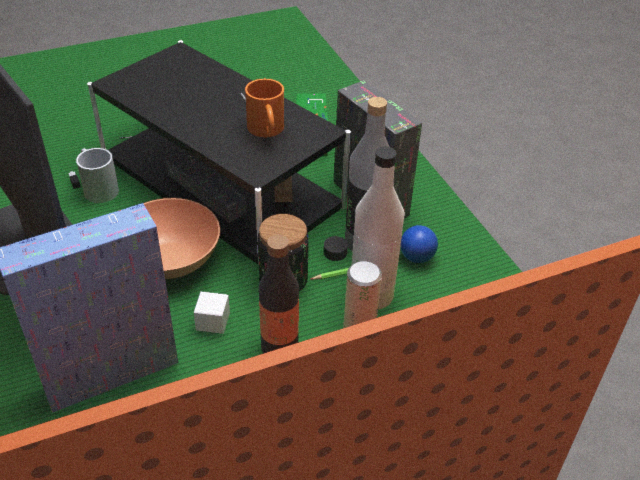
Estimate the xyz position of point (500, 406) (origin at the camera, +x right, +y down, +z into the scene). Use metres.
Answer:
(0.275, 0.253, 1.188)

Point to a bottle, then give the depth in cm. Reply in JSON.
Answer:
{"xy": [278, 298], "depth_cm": 113.5}

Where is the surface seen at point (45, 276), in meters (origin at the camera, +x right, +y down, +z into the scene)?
(-0.347, 0.046, 0.986)

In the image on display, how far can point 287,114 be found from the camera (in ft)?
4.655

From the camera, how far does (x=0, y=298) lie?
51.72 inches

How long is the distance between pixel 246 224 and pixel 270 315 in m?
0.317

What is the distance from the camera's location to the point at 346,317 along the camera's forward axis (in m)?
1.247

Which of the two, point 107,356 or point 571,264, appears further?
point 107,356

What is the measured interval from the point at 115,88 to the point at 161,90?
0.087 metres

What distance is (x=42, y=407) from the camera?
1159 mm

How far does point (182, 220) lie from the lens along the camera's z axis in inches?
56.09

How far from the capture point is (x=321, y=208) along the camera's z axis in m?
1.476

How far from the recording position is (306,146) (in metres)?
1.350

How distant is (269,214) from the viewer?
1460 mm

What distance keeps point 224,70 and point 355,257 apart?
1.665 ft

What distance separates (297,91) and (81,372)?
0.906 m

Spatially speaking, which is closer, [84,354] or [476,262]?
[84,354]

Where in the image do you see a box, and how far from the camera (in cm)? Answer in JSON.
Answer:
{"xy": [92, 304], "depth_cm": 105.6}

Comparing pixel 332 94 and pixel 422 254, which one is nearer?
pixel 422 254
